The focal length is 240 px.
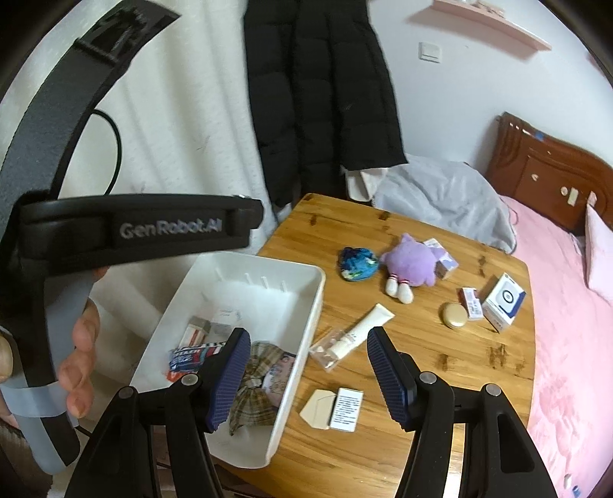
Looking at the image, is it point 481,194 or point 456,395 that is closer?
point 456,395

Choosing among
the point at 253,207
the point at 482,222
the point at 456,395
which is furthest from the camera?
the point at 482,222

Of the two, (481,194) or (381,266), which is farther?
(481,194)

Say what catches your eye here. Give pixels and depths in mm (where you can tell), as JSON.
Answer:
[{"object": "wooden table", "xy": [498, 367], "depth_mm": 302}, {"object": "purple plush", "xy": [410, 264], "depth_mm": 398}, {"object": "white bin", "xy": [314, 302]}, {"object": "plaid bow", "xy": [260, 367], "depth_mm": 324}, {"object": "white tube", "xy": [362, 329]}, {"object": "blue pouch", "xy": [358, 264], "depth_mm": 434}]

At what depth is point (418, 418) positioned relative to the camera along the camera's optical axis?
61 mm

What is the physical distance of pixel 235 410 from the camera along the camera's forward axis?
0.293 meters

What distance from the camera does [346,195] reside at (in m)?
0.748

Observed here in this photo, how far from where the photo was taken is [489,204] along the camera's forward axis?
61.0 cm

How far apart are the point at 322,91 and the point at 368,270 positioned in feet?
1.513

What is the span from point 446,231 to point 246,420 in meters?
0.583

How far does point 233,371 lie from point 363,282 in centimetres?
37.9

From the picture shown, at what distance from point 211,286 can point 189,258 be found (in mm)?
71

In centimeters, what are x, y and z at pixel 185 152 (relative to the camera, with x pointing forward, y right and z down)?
(32.4, -21.6, -19.9)

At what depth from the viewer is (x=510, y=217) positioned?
24.24 inches

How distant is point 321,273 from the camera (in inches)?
14.19

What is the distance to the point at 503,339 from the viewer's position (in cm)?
33.2

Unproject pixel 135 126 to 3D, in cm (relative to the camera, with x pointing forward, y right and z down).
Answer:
(21.2, -24.7, -19.9)

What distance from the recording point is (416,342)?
1.183 ft
